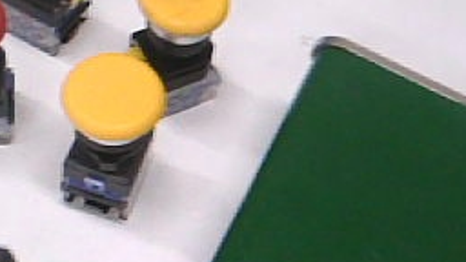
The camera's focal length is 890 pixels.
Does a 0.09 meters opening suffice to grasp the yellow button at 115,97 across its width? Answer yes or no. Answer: Yes
